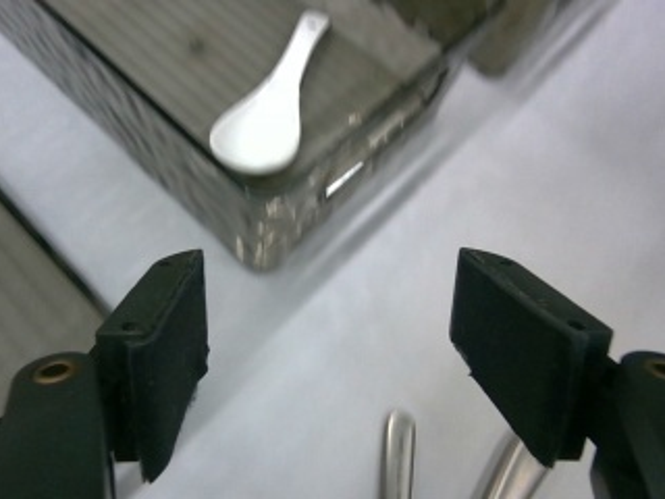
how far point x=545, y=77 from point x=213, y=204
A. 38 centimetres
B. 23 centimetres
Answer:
B
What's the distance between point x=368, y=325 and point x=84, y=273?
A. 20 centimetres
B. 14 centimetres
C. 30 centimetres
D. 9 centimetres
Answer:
B
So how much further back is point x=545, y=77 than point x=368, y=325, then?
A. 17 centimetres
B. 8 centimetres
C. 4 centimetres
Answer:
B
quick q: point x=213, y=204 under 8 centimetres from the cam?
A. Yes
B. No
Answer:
B
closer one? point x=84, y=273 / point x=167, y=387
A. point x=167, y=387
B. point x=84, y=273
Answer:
A
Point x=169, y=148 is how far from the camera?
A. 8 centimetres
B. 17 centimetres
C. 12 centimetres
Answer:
B
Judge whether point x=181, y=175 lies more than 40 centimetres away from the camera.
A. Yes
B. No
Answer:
B
